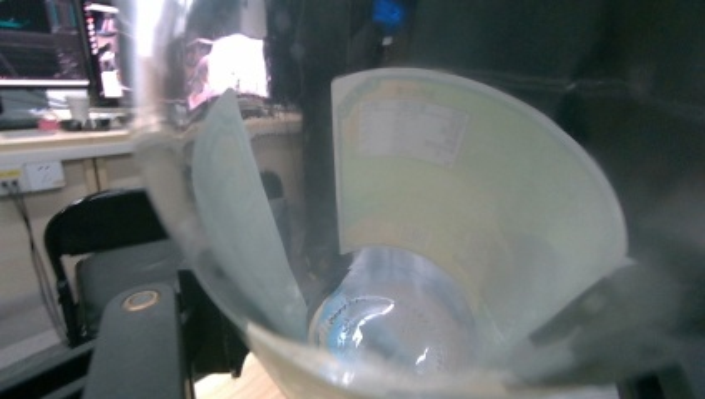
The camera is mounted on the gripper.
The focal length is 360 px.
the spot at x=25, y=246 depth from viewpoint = 115 cm
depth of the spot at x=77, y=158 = 119 cm
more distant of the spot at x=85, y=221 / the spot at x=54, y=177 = the spot at x=54, y=177
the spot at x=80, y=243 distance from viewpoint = 78 cm
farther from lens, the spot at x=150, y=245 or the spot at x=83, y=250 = the spot at x=150, y=245
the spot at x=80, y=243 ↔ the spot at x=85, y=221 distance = 7 cm
